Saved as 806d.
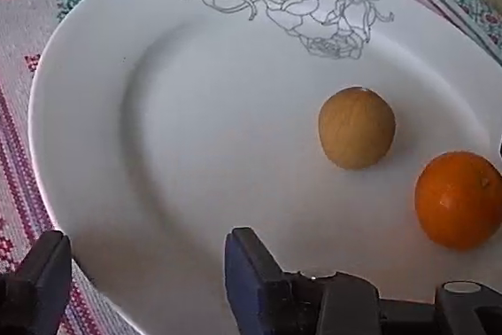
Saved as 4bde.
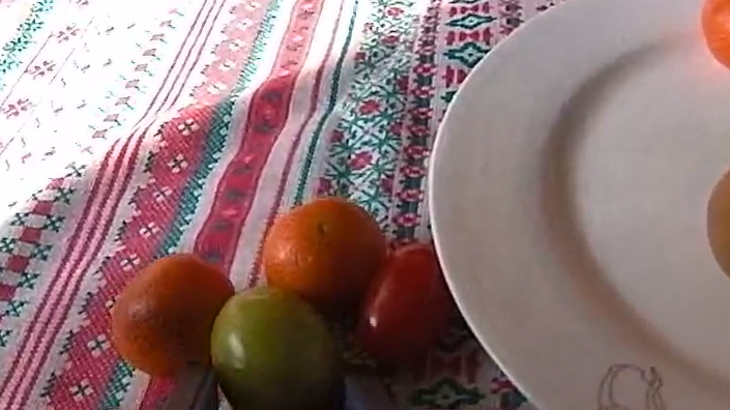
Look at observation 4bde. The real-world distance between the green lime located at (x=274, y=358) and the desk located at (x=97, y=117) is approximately 18.6 cm.
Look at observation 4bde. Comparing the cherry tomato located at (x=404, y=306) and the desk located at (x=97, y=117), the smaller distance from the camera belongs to the cherry tomato.
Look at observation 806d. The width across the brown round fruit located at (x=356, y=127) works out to 2.8 cm.
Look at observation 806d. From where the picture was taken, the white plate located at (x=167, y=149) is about 21.6 cm away.
